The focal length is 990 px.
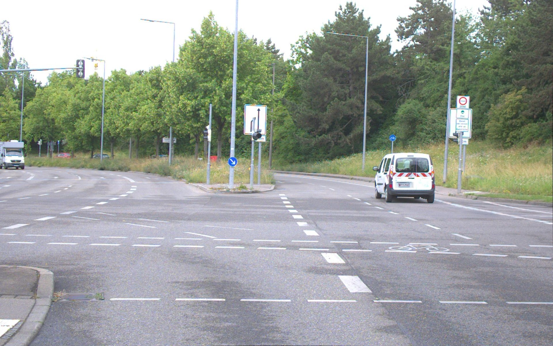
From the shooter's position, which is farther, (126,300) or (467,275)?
(467,275)

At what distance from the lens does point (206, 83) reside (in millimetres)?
61583

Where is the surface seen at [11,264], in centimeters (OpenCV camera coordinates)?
(-354, 127, 1329)

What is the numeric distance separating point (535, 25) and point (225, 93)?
94.0 ft

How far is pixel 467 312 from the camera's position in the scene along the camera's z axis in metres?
9.83

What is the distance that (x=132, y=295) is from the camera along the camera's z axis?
10.6 meters

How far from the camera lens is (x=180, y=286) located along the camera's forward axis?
11384 mm

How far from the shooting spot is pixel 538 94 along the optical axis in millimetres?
69798

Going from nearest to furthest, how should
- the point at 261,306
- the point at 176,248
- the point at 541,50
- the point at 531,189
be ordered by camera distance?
the point at 261,306, the point at 176,248, the point at 531,189, the point at 541,50

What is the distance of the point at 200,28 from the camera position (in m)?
62.7

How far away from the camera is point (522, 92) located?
72.4 meters

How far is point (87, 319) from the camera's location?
30.0ft

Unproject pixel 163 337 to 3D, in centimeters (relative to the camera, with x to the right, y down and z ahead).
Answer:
(-94, 141, 835)

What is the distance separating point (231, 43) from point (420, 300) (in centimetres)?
5226

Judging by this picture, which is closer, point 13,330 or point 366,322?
point 13,330

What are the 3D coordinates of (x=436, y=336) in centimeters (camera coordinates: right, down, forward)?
(138, 141, 838)

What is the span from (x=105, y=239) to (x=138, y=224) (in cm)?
449

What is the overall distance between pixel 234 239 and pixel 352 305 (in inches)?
318

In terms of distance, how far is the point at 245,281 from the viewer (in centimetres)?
1171

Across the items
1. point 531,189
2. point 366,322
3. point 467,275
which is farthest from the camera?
point 531,189

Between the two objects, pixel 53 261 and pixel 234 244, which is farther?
pixel 234 244

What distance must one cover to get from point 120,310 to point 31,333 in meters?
1.50

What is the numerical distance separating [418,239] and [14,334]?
11840 mm
